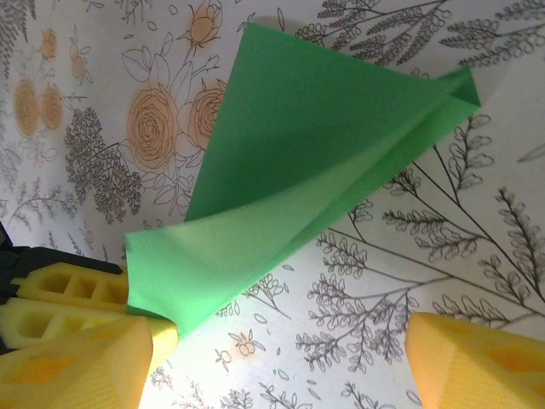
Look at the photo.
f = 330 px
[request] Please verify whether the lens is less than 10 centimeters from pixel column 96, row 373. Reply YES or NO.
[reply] YES
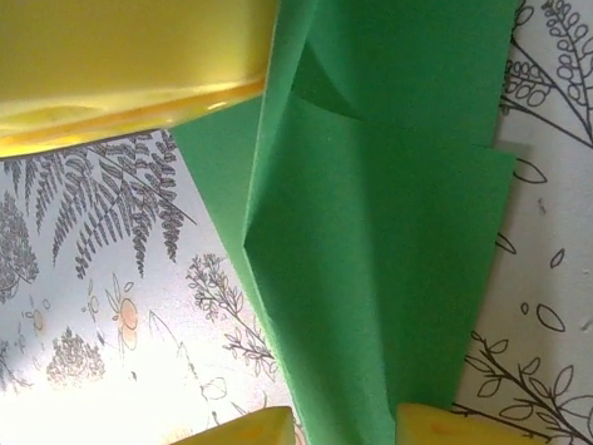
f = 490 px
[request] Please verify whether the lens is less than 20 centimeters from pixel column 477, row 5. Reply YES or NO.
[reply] YES
